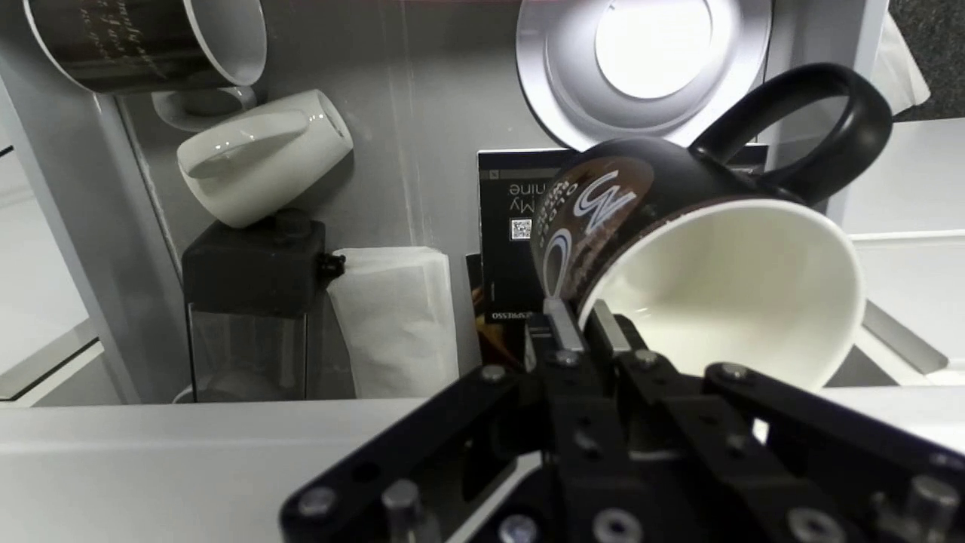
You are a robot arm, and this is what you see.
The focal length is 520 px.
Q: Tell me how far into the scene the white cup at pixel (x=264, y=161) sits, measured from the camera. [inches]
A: Approximately 13.5 in
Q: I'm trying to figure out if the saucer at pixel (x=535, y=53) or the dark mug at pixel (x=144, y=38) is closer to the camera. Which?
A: The dark mug
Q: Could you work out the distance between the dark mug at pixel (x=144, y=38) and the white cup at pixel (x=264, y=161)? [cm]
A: Approximately 9.1 cm
